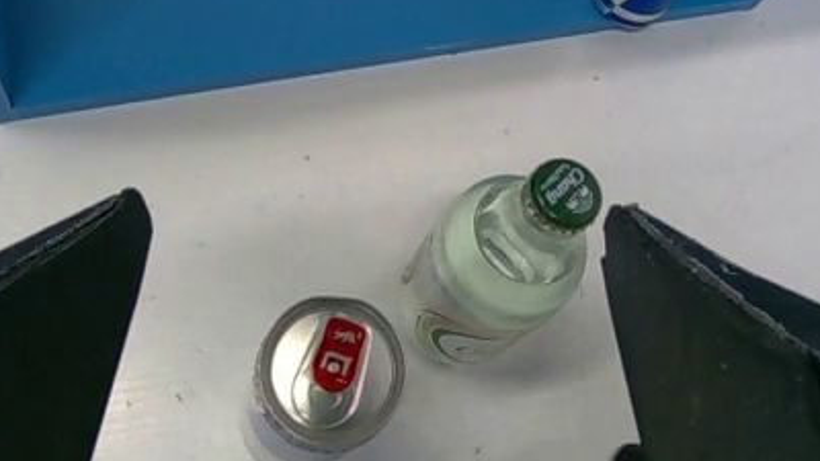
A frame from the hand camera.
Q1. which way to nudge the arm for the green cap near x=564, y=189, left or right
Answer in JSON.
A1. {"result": "right"}

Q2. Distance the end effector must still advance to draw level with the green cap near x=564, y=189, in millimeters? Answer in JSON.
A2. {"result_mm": 83}

